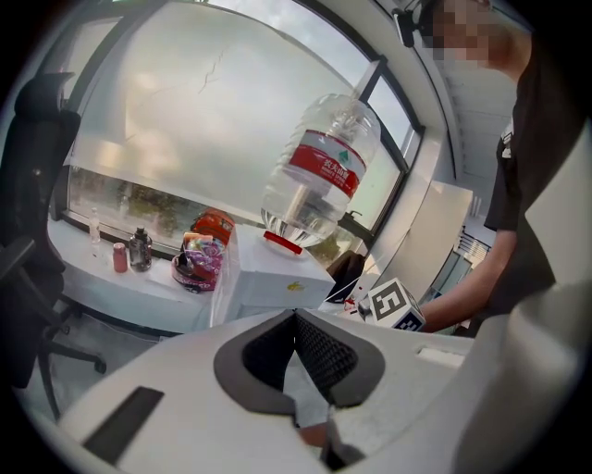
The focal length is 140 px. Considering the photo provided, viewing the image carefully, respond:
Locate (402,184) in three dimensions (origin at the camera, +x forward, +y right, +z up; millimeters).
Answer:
(1202, 1127, 558)

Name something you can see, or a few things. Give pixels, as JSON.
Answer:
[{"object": "white water dispenser", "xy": [277, 278]}]

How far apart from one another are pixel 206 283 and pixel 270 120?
0.95m

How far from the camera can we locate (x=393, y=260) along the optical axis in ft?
3.76

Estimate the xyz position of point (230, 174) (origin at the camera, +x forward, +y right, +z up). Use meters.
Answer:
(0.717, -0.366, 0.362)

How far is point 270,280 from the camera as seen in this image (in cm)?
30.0

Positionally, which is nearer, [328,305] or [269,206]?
[269,206]

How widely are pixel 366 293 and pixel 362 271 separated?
306 millimetres

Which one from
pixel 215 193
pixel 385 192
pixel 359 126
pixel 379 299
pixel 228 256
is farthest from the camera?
pixel 385 192

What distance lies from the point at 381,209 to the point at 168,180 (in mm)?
1737

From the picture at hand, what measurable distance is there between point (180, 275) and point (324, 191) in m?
0.74

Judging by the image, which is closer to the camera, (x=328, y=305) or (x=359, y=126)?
(x=359, y=126)

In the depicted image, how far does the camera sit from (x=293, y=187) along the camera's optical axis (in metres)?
0.32

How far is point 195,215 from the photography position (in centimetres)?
76.7

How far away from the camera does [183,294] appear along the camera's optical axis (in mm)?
552

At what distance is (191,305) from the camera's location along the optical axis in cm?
55.0

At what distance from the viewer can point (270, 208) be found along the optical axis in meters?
0.35

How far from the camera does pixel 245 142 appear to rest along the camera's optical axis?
67.4 cm
